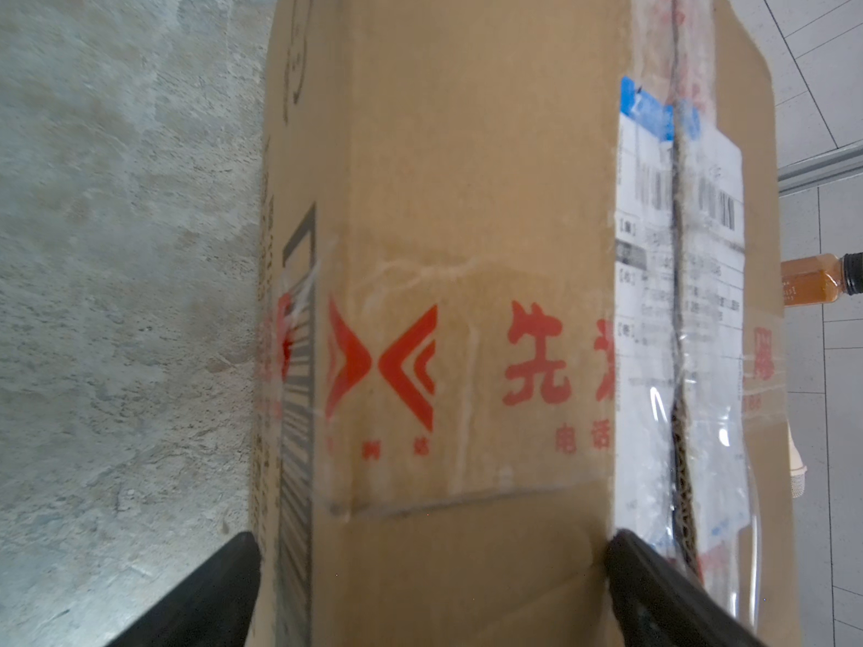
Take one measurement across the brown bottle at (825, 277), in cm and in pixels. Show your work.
Real span: about 5.3 cm
Edge pixels: (823, 254), (828, 302)
Apparent span = sqrt((828 - 823)^2 + (302 - 254)^2) = 48 px
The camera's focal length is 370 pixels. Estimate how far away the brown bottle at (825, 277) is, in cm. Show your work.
Distance = focal length * real span / apparent span = 370 * 5.3 / 48 = 40.9 cm
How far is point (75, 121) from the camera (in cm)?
13.2
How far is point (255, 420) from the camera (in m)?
0.145
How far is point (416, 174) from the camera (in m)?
0.066
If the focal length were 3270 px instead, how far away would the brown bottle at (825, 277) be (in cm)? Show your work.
Distance = focal length * real span / apparent span = 3270 * 5.3 / 48 = 361.1 cm
